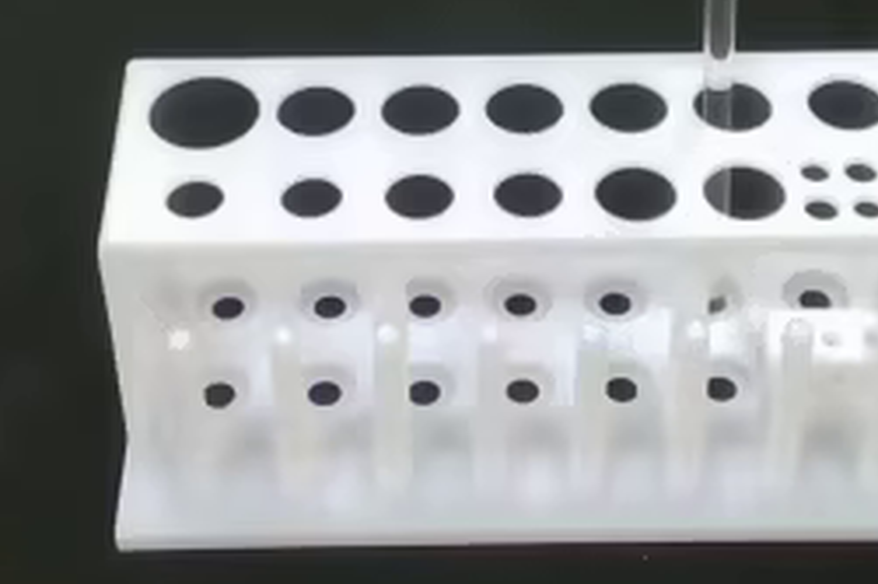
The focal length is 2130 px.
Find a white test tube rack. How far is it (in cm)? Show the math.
Position in the image: (540, 295)
Edges: (538, 53), (543, 539)
Size in the image = sqrt((543 - 538)**2 + (539 - 53)**2) = 486 px
Real size ~ 13.3 cm
Distance from the camera = focal length * real size / size in the image = 2130 * 13.3 / 486 = 58.3 cm
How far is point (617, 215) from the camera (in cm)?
55.6
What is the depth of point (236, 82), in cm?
59.0
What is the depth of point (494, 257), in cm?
55.3
